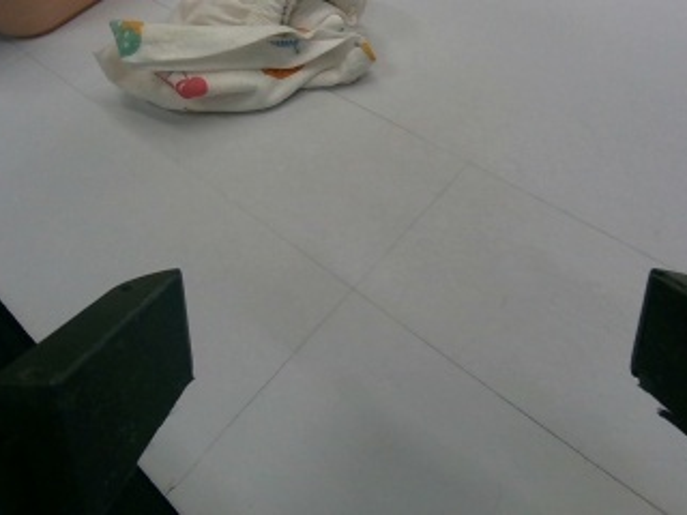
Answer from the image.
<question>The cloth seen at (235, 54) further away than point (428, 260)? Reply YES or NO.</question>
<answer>YES</answer>
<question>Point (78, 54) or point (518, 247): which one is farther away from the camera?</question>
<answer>Point (78, 54)</answer>
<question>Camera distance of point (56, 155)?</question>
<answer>281 millimetres</answer>
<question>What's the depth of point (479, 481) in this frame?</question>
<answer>163 millimetres</answer>
